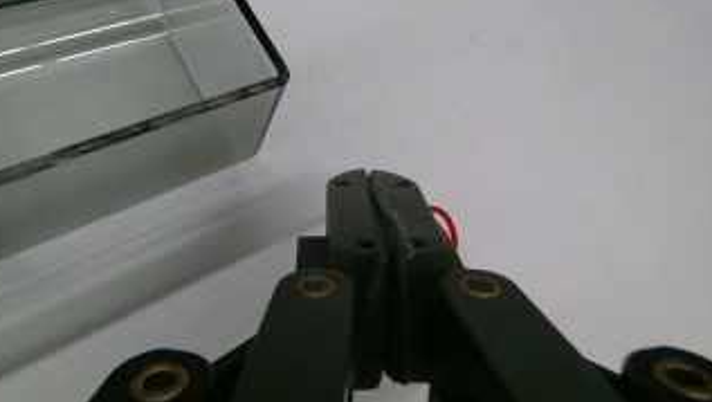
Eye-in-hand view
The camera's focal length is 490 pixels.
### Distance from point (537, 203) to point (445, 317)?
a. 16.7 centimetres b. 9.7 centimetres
b

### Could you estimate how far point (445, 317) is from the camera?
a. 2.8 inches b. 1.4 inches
a

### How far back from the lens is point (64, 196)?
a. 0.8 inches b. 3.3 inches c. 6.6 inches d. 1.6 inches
b

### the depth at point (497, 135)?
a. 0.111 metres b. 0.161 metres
b

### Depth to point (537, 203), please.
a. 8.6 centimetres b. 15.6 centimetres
b

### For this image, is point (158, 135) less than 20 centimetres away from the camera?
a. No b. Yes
b

